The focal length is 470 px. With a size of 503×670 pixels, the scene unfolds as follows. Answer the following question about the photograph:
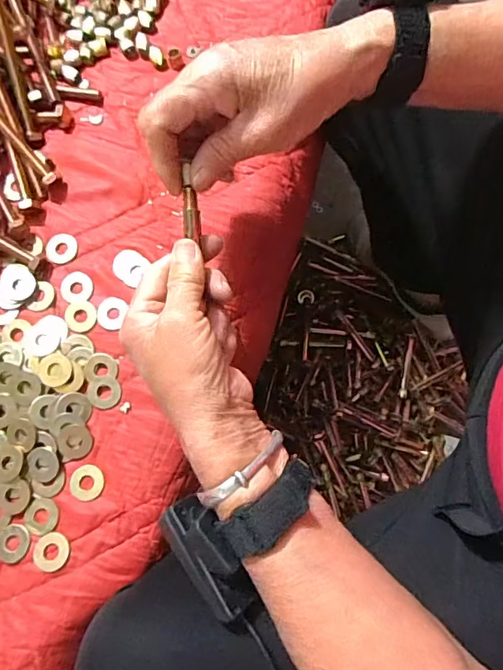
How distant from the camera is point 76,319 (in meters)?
0.36

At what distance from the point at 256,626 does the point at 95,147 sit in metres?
0.37

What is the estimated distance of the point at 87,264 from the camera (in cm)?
37.3

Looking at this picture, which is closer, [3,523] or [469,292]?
[3,523]

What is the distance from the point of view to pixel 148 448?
343 mm

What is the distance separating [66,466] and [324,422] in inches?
15.91

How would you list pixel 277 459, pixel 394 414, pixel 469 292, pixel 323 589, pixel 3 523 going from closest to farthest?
1. pixel 323 589
2. pixel 277 459
3. pixel 3 523
4. pixel 469 292
5. pixel 394 414

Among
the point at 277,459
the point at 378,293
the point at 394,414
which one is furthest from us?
the point at 378,293

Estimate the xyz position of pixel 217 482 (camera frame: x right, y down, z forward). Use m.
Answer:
(-0.018, 0.079, 0.253)

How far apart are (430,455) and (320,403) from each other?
223mm

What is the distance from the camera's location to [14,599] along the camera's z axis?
32.4 cm

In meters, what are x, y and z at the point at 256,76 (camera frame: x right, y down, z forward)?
(0.003, -0.138, 0.251)

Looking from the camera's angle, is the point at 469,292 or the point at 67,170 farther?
the point at 469,292

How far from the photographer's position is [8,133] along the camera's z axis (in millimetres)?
371

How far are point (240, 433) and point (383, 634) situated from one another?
0.12m

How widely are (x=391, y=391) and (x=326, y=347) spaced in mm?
122

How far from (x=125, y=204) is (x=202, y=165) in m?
0.12

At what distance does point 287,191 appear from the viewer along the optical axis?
392 millimetres

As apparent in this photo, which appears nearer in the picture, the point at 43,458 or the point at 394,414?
the point at 43,458

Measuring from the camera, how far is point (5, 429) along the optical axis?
0.34 metres

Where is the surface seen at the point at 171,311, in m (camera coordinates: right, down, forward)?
(-0.045, -0.013, 0.265)

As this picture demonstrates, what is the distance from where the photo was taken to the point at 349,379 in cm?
68.3

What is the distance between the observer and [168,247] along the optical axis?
377 mm
